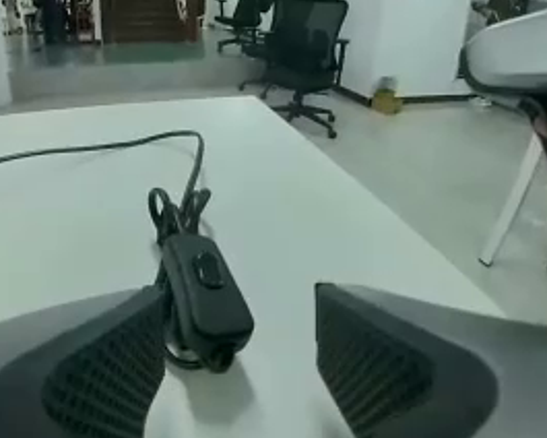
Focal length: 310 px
Operator: Let me know the depth of pixel (244, 220).
[A] 10.7 cm
[B] 49.7 cm
[C] 23.0 cm
[D] 107.2 cm
Robot: [C] 23.0 cm
Operator: For this photo, is pixel (477, 174) or the inline switch @ (203, 296) closer to the camera?
[A] pixel (477, 174)
[B] the inline switch @ (203, 296)
Robot: [B] the inline switch @ (203, 296)
Operator: Find the distance between pixel (504, 277) and the camera.
[A] 271.9 cm
[B] 126.2 cm
[C] 58.6 cm
Robot: [B] 126.2 cm
Operator: What's the extra depth of pixel (413, 178) beyond pixel (283, 292)?
[A] 171.9 cm
[B] 80.5 cm
Robot: [A] 171.9 cm
Operator: How far into the scene is pixel (147, 279), counting from the camera?
[A] 17.9 cm
[B] 33.2 cm
Robot: [A] 17.9 cm
Operator: Along the viewing direction, how far away is pixel (242, 426)?
[A] 12.7 cm
[B] 8.0 cm
Robot: [A] 12.7 cm
Operator: how far away is pixel (413, 178) from the inline switch @ (203, 296)
[A] 103.9 cm
[B] 201.7 cm
Robot: [B] 201.7 cm
